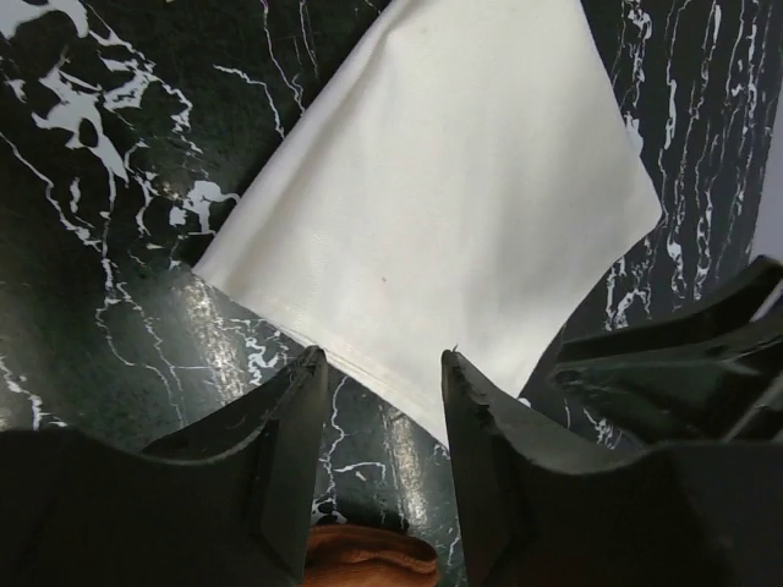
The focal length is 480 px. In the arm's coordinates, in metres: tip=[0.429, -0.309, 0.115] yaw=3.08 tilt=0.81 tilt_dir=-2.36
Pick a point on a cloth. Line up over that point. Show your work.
Cloth: pixel (458, 188)
Where the gripper would land: (269, 288)
Error right in the image ≈ 0.113 m
Error up in the image ≈ 0.043 m
Image right, in the arm's axes = (cos(yaw), sin(yaw)) = (cos(3.08), sin(3.08)) = (-0.998, 0.062)
Image up, in the arm's axes = (-sin(yaw), cos(yaw)) = (-0.062, -0.998)
Move = error right × image right + error up × image up = 0.113 × (-0.998, 0.062) + 0.043 × (-0.062, -0.998) = (-0.115, -0.036) m
Goal = tip + move = (0.429, -0.309) + (-0.115, -0.036) = (0.314, -0.345) m
Distance to move = √((-0.115)² + (-0.036)²) = 0.121 m
Lined up already (within 0.02 m)? 0.121 ≥ 0.02, so no
